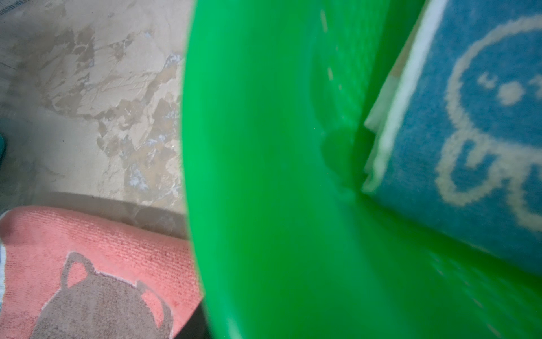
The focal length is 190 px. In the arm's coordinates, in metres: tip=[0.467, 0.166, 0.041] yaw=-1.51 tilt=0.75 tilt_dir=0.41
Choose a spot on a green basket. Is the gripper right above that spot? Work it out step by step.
Green basket: at (313, 264)
Where the gripper would land: (277, 265)
Offset right in the picture ≈ 0.025 m
Offset up in the picture ≈ 0.011 m
Picture right, in the arm's axes = (cos(yaw), sin(yaw)) = (cos(-1.51), sin(-1.51)) = (0.061, -0.998)
Picture up, in the arm's axes = (-sin(yaw), cos(yaw)) = (0.998, 0.061)
Move = offset right × picture right + offset up × picture up = 0.025 × (0.061, -0.998) + 0.011 × (0.998, 0.061) = (0.013, -0.024) m
Target = tip + move = (0.467, 0.166) + (0.013, -0.024) = (0.480, 0.142) m
Distance to move = √(0.013² + (-0.024)²) = 0.027 m
Lined up (within 0.02 m)? 0.027 ≥ 0.02, so no
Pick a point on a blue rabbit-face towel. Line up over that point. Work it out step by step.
Blue rabbit-face towel: at (454, 166)
Where the gripper would land: (277, 265)
Offset right in the picture ≈ 0.078 m
Offset up in the picture ≈ 0.043 m
Picture right, in the arm's axes = (cos(yaw), sin(yaw)) = (cos(-1.51), sin(-1.51)) = (0.061, -0.998)
Picture up, in the arm's axes = (-sin(yaw), cos(yaw)) = (0.998, 0.061)
Move = offset right × picture right + offset up × picture up = 0.078 × (0.061, -0.998) + 0.043 × (0.998, 0.061) = (0.048, -0.075) m
Target = tip + move = (0.467, 0.166) + (0.048, -0.075) = (0.515, 0.091) m
Distance to move = √(0.048² + (-0.075)²) = 0.089 m
Lined up already (within 0.02 m)? 0.089 ≥ 0.02, so no
